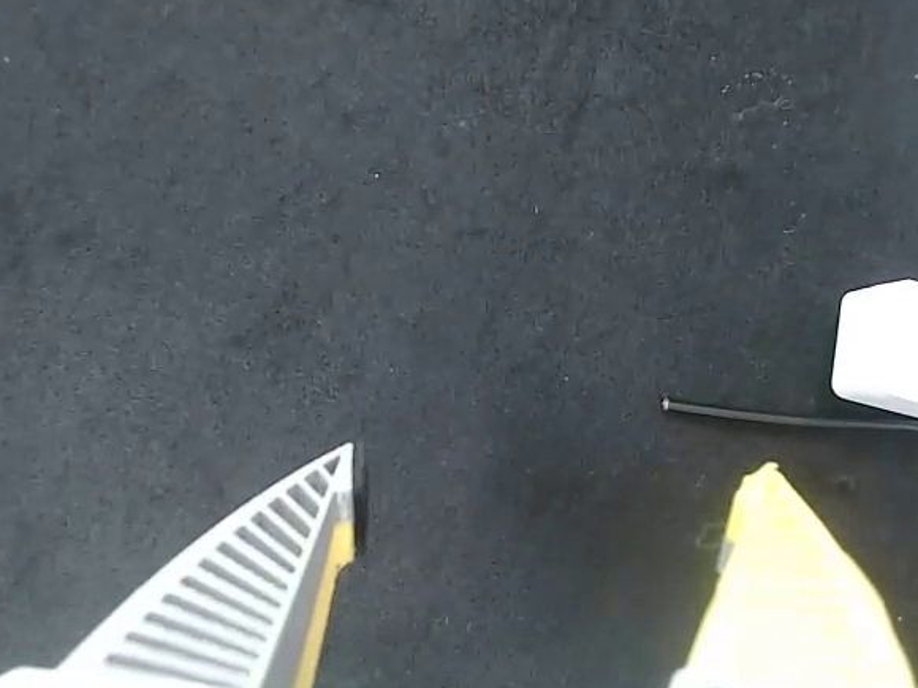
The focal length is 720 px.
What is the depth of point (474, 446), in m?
0.20
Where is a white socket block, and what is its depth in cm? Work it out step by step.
Location: (879, 347)
Edge pixels: (877, 285), (877, 407)
Span in pixels = 407 - 285 = 122 px
Actual span ≈ 3.2 cm
Distance from the camera = focal length × actual span / span in pixels = 720 × 3.2 / 122 = 18.9 cm
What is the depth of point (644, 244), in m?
0.20
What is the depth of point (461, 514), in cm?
19.6
